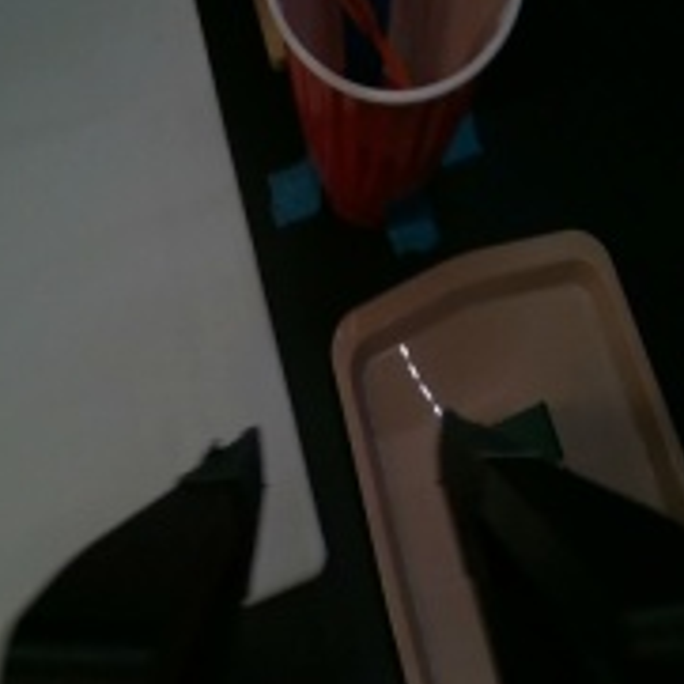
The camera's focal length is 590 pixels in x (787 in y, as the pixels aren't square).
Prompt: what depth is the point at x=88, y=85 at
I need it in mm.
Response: It's 334 millimeters away.

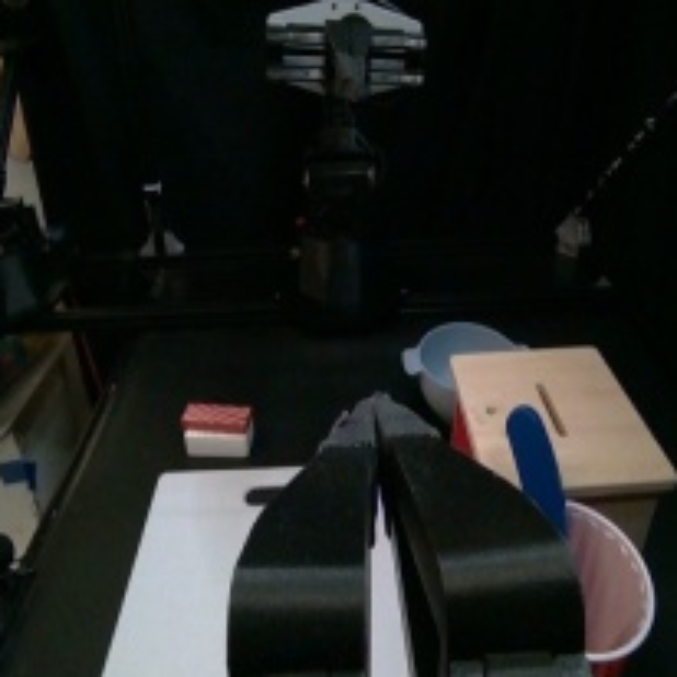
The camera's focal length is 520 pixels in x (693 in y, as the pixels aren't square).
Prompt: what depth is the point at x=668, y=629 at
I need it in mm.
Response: It's 414 millimeters away.

